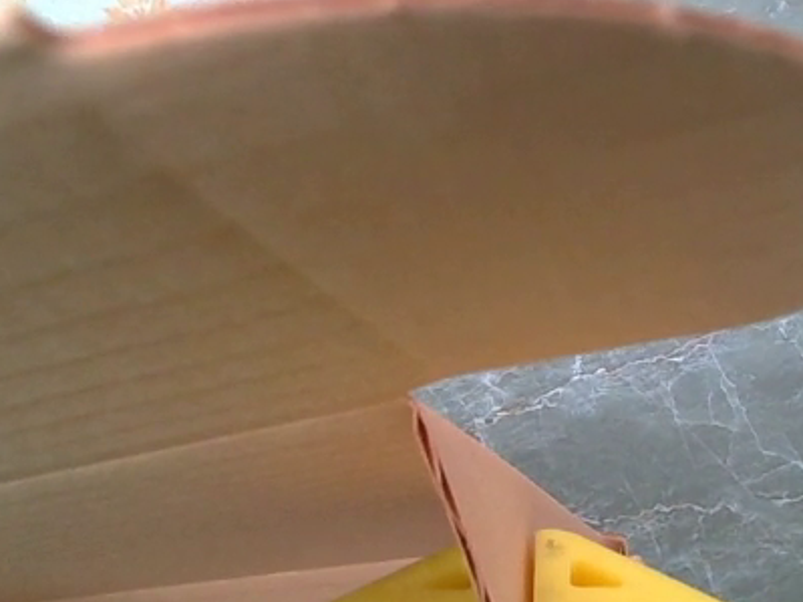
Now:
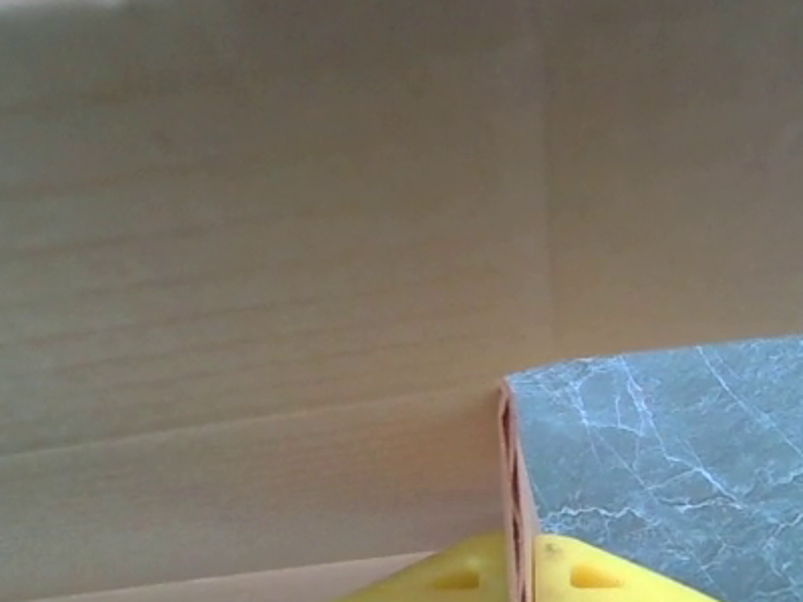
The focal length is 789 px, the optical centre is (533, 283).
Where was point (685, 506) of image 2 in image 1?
[782, 500]
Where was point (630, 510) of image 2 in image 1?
[725, 505]
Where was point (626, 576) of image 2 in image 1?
on the gripper
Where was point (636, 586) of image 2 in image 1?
on the gripper
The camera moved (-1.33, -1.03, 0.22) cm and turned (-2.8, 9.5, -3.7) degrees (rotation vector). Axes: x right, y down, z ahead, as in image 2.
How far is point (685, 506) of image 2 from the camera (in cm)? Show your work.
In image 1: (782, 500)
Lens distortion: small
With the camera's turn undone = (782, 500) rotated by (2.8, -9.5, 3.7) degrees = (630, 463)
Parallax in x = 630 - 685 = -55 px
Pixels from centre = 630 - 533 = 97 px
Depth = (focal length * move right - pixels from centre * move ahead) / parallax = (789 * (-1.33) - 97 * 0.22) / (-55) = (-1049.37 - 21.34) / (-55) = -1070.71 / (-55) = 19.5 cm
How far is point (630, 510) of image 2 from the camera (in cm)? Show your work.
In image 1: (725, 505)
Lens distortion: small
With the camera's turn undone = (725, 505) rotated by (2.8, -9.5, 3.7) degrees = (576, 466)
Parallax in x = 576 - 630 = -54 px
Pixels from centre = 576 - 533 = 43 px
Depth = (focal length * move right - pixels from centre * move ahead) / parallax = (789 * (-1.33) - 43 * 0.22) / (-54) = (-1049.37 - 9.46) / (-54) = -1058.83 / (-54) = 19.6 cm
